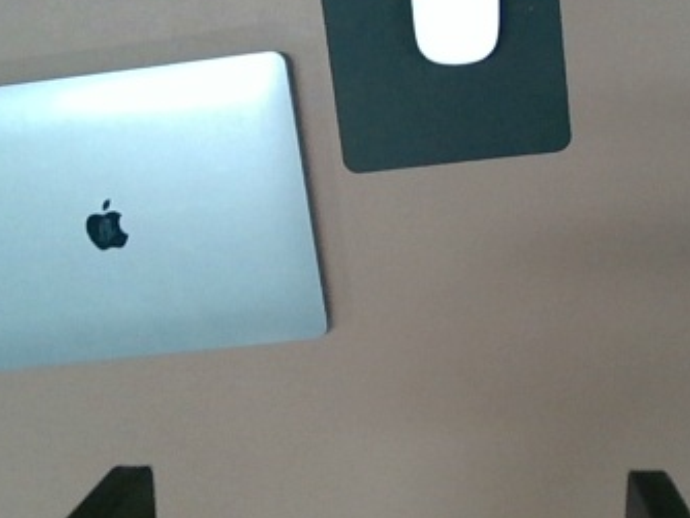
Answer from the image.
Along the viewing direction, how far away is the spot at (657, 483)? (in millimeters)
140 mm from the camera.
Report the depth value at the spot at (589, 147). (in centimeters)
About 55.5 cm.
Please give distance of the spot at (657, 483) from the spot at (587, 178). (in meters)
Around 0.449 m.
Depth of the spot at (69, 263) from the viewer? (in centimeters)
62.8 cm, roughly.
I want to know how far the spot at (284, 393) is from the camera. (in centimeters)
I'd estimate 63.8 cm.
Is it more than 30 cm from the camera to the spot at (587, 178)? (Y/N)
Y
